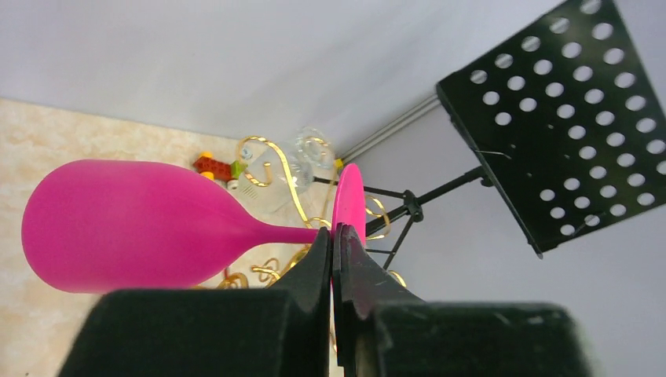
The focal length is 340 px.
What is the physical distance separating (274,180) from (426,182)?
44.9cm

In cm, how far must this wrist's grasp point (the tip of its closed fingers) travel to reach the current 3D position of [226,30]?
48.7

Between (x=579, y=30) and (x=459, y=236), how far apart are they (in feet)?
1.898

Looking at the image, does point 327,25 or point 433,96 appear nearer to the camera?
point 327,25

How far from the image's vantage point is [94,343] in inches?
1.20

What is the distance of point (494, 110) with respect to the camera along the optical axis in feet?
1.904

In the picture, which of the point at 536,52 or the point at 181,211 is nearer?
the point at 181,211

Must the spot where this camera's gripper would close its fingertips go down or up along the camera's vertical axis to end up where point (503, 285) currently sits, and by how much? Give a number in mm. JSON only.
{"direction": "down", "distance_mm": 233}

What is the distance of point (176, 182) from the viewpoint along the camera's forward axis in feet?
0.465

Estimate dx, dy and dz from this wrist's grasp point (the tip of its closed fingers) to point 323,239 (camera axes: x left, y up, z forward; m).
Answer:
(0.006, 0.001, -0.026)

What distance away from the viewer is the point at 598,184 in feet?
1.953

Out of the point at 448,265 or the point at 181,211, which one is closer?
the point at 181,211

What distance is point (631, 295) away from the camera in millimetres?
727

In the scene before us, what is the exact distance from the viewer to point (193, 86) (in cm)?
60.0

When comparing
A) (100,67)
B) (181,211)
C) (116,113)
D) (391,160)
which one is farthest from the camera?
(391,160)

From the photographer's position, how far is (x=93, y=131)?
55.3 cm

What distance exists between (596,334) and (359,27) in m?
0.845

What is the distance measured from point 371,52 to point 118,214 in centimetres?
66.8

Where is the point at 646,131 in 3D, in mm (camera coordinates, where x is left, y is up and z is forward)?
(-499, 92, 543)

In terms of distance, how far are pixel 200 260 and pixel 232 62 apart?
53.0 cm

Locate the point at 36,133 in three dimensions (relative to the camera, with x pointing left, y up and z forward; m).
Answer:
(0.438, 0.080, 0.487)

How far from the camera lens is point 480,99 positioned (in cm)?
57.7

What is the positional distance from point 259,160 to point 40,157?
0.426 meters

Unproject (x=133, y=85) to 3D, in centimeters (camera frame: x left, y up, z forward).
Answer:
(33.2, 16.8, 54.6)

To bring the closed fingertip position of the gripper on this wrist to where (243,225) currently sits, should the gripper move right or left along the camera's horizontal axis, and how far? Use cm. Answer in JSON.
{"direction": "left", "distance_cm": 4.2}

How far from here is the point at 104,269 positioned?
127mm

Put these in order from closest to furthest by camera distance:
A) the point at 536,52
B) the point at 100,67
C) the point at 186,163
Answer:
the point at 100,67 < the point at 536,52 < the point at 186,163
